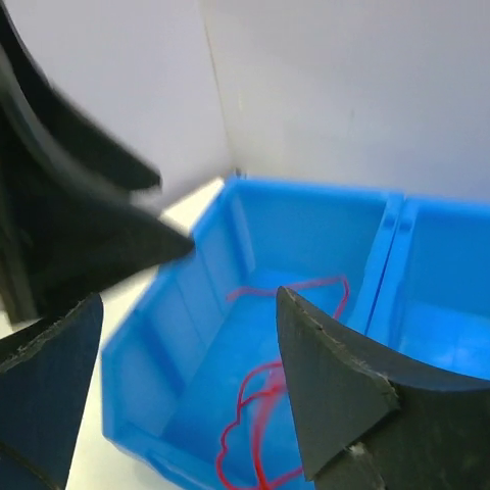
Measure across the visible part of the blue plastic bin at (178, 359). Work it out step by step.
Real size ≈ 24.5 cm
Opposite edges: (143, 459), (345, 190)
Size in pixels = √((345 − 143)² + (459 − 190)²) = 336 px
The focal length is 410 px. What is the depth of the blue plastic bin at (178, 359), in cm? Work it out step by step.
Depth = focal length × real size / size in pixels = 410 × 24.5 / 336 = 29.9 cm
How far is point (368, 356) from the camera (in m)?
0.083
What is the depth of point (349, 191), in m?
0.318
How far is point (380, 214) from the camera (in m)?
0.308
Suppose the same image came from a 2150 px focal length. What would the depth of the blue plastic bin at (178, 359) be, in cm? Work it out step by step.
Depth = focal length × real size / size in pixels = 2150 × 24.5 / 336 = 156.8 cm
